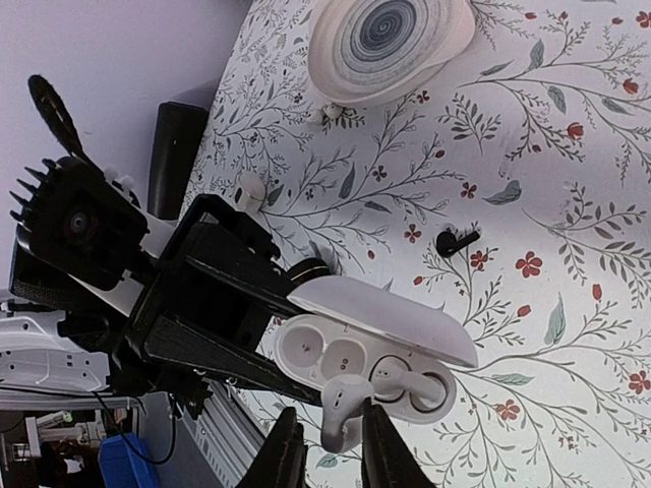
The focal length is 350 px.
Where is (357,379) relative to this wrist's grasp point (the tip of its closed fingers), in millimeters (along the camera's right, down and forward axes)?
(8, -11, 6)

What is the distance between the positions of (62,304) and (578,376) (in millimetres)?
319

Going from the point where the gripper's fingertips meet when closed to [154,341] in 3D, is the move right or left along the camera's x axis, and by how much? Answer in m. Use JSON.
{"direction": "left", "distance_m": 0.074}

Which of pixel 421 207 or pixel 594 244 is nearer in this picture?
pixel 594 244

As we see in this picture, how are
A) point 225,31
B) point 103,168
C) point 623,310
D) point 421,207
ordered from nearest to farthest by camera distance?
1. point 623,310
2. point 421,207
3. point 103,168
4. point 225,31

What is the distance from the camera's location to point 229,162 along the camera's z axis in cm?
48.1

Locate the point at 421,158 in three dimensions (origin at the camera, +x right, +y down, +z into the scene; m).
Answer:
(0.074, -0.066, 0.259)

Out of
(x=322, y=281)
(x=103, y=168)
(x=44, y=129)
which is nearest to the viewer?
(x=322, y=281)

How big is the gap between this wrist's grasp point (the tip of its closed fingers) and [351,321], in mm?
30

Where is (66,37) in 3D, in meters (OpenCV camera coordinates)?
(-0.450, -0.355, 0.408)

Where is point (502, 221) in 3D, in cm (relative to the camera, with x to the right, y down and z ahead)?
(11.6, -1.4, 20.9)

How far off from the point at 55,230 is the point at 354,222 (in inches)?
9.51

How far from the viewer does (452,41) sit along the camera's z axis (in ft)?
0.718

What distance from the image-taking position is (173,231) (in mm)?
168

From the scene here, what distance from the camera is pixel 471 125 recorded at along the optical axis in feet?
0.757

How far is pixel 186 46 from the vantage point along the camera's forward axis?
560mm

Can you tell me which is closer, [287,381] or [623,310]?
[287,381]

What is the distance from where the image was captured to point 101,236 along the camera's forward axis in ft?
0.348

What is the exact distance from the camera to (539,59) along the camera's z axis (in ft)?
0.631

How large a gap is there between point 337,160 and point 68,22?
1.812 ft

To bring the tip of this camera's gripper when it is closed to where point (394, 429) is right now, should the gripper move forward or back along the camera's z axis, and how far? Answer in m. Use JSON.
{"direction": "back", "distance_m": 0.017}

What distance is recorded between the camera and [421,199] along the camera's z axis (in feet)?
0.839

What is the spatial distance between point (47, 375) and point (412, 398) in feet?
1.508

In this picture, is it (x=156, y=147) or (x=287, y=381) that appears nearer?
(x=287, y=381)

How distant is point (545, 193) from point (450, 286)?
0.092 meters

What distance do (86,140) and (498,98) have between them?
0.633 meters

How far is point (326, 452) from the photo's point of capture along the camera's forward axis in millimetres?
289
